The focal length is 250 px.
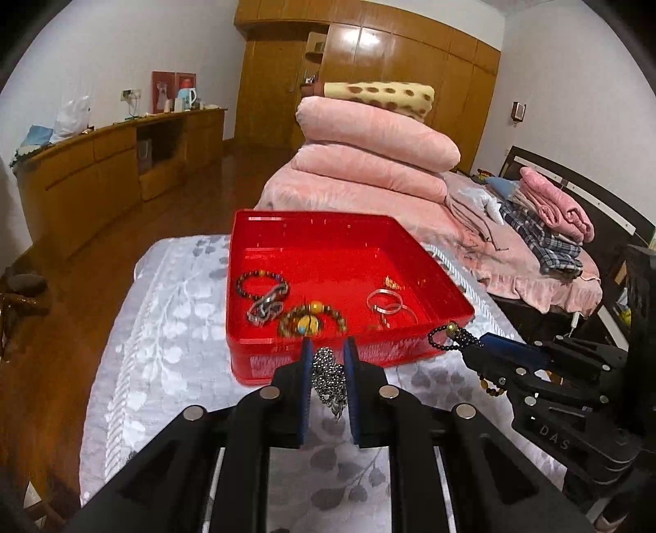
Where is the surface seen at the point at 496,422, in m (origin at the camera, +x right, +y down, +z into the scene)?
(0.187, 0.159, 0.199)

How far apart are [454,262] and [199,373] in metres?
0.47

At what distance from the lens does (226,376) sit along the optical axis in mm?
208

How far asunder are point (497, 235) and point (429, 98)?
618 millimetres

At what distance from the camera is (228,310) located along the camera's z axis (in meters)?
0.19

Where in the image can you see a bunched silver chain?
(328, 377)

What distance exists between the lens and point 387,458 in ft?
0.56

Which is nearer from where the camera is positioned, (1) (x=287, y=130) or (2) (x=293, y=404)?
(2) (x=293, y=404)

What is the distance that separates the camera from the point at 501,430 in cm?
19.0

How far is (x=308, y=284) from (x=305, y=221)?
0.328ft

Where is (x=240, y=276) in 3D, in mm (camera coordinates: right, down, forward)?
(-113, -4, 312)

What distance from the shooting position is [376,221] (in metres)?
0.40

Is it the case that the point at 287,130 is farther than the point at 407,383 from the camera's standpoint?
Yes

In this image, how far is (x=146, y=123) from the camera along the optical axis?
110.0cm

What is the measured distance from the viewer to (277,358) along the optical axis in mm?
184

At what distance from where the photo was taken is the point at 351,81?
2.41 meters

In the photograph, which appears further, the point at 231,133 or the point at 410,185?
the point at 231,133

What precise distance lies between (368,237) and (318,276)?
12.3cm
